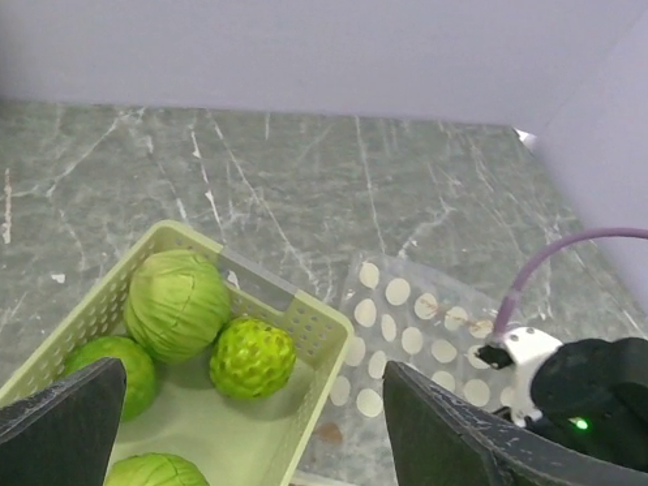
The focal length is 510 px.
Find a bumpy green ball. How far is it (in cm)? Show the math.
Location: (252, 361)
Opposite edges: (240, 399), (265, 323)
Apparent span = √((265 - 240)² + (399 - 323)²) = 80 px
Actual span ≈ 7.0 cm
Depth = focal length · actual span / apparent span = 510 · 7.0 / 80 = 44.6 cm
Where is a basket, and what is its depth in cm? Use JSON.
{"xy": [245, 446], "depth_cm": 46.2}
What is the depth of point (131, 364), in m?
0.403
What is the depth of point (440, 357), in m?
0.581
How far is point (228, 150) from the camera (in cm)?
67.3
